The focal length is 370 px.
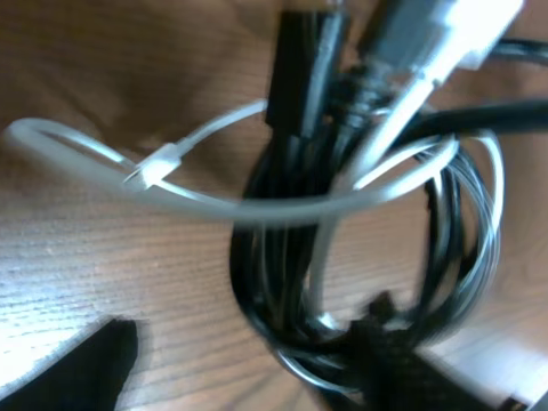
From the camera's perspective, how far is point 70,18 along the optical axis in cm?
12.3

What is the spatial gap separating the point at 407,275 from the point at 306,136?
0.241 metres

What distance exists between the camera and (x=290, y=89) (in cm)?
9.2

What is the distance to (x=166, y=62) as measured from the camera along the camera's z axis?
0.486ft

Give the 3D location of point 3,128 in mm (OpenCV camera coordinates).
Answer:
(-89, -26, 115)

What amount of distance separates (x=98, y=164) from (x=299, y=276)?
0.087 meters

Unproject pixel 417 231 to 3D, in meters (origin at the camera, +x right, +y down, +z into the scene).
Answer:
(0.112, 0.020, 0.302)

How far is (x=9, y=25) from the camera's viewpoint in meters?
0.112

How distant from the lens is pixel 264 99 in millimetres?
183

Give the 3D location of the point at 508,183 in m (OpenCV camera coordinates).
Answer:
(0.248, -0.024, 0.412)

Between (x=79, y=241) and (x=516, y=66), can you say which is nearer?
(x=79, y=241)

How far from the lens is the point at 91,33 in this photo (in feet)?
0.420

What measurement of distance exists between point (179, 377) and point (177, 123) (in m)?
0.120

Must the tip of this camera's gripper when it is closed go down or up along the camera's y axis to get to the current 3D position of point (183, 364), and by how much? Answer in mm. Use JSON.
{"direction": "down", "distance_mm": 43}

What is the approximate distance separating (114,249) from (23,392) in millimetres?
94

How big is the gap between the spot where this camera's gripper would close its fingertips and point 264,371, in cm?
13.4

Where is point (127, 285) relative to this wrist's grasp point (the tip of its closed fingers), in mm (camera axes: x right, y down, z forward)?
(-53, 0, 56)

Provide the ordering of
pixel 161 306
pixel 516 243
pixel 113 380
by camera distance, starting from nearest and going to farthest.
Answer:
pixel 113 380
pixel 161 306
pixel 516 243

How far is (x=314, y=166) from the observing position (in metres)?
0.097

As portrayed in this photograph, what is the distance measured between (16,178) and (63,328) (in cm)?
6.0

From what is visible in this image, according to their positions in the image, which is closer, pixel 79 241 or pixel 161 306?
pixel 79 241

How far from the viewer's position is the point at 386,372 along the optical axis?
0.239 ft

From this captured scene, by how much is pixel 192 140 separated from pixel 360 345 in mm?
111

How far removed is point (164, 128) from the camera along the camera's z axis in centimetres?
15.2

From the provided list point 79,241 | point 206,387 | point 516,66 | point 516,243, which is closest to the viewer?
point 79,241

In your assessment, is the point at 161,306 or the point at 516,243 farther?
the point at 516,243

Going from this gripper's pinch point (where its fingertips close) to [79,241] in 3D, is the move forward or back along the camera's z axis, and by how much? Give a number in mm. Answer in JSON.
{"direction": "forward", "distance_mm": 41}
